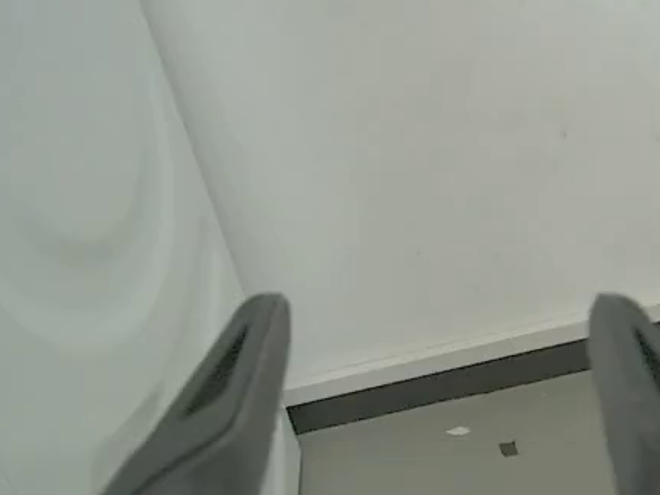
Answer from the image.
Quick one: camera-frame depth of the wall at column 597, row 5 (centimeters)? 68.1cm
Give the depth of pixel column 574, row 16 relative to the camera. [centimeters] 68.5cm
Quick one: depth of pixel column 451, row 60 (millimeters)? 705mm
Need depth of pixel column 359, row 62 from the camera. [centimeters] 70.9cm
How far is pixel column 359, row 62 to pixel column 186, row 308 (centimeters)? 28.2cm
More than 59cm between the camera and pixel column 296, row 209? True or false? true
